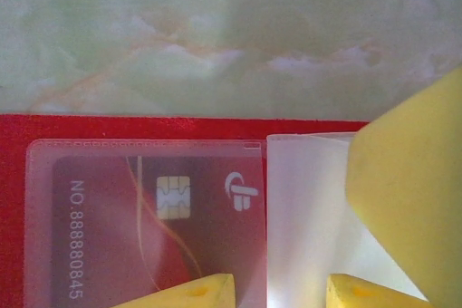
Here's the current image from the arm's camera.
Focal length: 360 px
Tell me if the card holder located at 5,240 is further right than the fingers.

no

